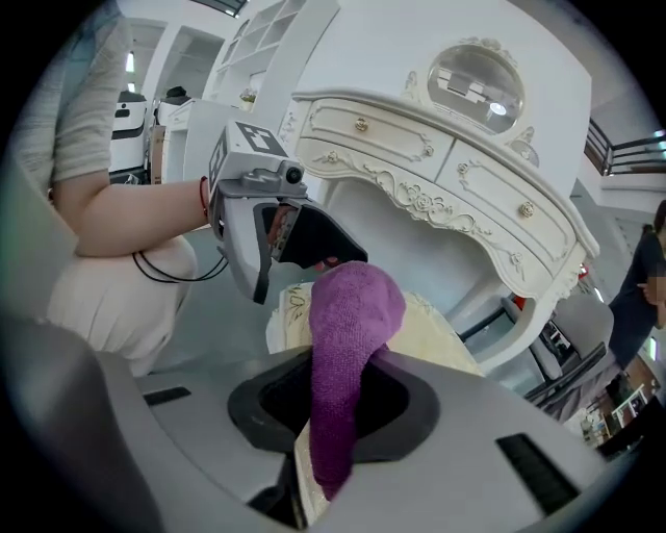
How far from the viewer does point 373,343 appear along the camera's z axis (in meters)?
0.084

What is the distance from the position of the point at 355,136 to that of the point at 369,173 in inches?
3.85

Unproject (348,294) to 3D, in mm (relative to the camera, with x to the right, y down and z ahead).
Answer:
(9, 18, 108)

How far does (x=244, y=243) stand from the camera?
0.089m

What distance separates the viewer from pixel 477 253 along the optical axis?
59.2cm

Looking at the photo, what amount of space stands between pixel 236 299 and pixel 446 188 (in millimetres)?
771

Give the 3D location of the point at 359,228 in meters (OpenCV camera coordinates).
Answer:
(0.129, -0.213, 0.835)

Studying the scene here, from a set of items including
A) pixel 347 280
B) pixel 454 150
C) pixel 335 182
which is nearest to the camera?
pixel 347 280

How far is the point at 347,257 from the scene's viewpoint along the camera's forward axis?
0.178m

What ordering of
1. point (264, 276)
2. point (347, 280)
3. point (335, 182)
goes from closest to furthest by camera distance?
point (264, 276) < point (347, 280) < point (335, 182)

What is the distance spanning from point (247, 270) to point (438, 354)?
205mm

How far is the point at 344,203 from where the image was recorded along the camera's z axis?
0.817 metres

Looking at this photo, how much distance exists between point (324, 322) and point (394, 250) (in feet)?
2.520

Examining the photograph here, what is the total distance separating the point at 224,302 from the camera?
53.6 centimetres

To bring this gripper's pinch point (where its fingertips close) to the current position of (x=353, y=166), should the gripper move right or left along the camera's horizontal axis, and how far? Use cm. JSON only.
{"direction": "right", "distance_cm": 4.9}

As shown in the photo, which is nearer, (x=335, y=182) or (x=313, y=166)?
(x=313, y=166)

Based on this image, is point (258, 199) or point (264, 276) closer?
point (264, 276)

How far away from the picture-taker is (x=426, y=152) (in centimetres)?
27.3

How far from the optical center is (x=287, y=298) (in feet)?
0.555

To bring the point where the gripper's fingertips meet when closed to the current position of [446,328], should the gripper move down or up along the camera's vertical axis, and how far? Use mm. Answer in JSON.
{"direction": "down", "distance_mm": 37}

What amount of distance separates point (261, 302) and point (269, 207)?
0.086m

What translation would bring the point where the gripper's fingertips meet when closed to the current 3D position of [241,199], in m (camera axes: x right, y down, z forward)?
(-0.073, -0.111, 0.009)

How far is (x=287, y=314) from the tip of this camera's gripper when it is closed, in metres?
0.059

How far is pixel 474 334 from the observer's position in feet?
2.263

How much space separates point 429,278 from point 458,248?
211mm

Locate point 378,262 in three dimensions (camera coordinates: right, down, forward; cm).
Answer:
(23.6, -2.6, 85.8)
